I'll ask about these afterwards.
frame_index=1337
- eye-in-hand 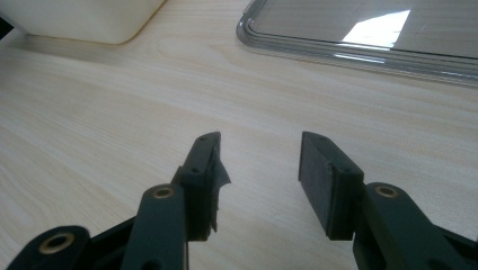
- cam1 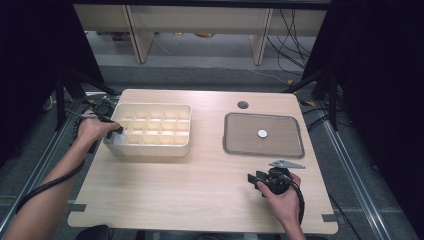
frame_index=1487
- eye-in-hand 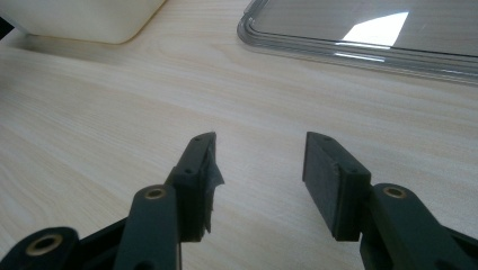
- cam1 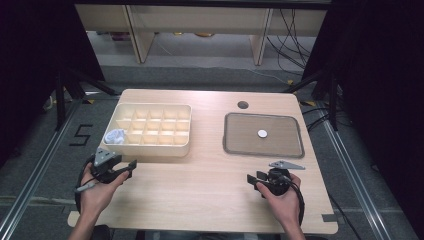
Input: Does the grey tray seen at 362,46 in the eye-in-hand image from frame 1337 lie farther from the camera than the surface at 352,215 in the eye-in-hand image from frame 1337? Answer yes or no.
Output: Yes.
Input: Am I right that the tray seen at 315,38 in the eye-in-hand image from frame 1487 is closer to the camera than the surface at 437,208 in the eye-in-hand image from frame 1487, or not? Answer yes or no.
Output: No.
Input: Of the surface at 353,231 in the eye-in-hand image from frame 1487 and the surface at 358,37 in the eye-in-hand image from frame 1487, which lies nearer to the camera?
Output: The surface at 353,231 in the eye-in-hand image from frame 1487.
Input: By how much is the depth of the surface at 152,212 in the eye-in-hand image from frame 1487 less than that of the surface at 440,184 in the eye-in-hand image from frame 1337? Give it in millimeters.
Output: 56 millimeters.
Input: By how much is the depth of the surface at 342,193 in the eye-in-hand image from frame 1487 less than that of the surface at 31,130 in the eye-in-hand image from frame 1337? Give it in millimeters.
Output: 174 millimeters.
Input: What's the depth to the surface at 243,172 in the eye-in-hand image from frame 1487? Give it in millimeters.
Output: Around 150 millimeters.
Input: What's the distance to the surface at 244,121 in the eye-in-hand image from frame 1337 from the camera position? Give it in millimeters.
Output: Around 170 millimeters.
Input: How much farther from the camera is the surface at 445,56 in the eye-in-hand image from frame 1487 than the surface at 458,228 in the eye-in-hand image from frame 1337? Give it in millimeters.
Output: 39 millimeters.
